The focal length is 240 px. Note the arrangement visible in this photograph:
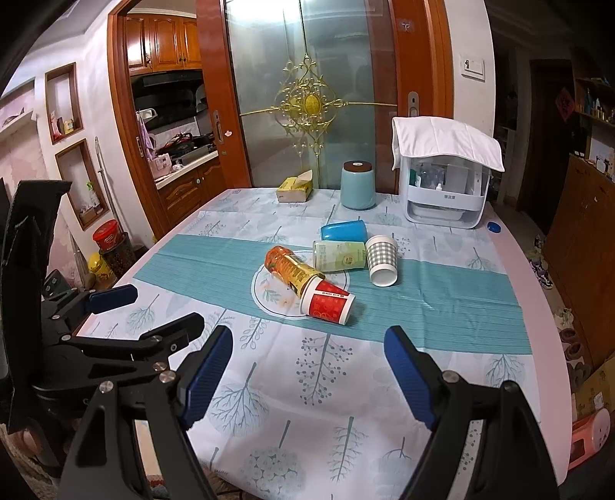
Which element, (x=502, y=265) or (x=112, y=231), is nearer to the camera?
(x=502, y=265)

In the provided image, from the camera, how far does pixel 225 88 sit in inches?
27.69

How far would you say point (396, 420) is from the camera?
25.5 cm

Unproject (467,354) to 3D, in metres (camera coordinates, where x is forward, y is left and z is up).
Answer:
(0.309, -0.269, -0.151)

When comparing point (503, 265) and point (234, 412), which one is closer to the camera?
point (234, 412)

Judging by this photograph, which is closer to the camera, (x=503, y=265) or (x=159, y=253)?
(x=503, y=265)

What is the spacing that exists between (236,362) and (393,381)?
0.250 metres

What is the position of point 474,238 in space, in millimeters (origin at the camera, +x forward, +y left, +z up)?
(552, -478, 75)

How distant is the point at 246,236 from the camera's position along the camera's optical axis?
652 millimetres

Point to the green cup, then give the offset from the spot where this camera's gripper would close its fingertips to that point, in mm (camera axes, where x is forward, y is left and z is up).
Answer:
[338,255], offset (337, -60, 54)

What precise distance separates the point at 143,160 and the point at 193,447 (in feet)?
4.988

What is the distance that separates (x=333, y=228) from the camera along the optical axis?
0.534 meters

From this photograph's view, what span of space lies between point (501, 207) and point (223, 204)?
3205 millimetres

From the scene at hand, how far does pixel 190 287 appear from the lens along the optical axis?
1.664 feet

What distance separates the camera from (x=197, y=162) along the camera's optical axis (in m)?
1.642

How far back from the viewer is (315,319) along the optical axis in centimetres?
41.2

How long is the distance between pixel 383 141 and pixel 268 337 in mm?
749

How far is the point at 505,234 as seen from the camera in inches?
21.78

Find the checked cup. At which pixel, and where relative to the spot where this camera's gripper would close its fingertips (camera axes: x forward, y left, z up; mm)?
(381,259), offset (303, -138, 45)
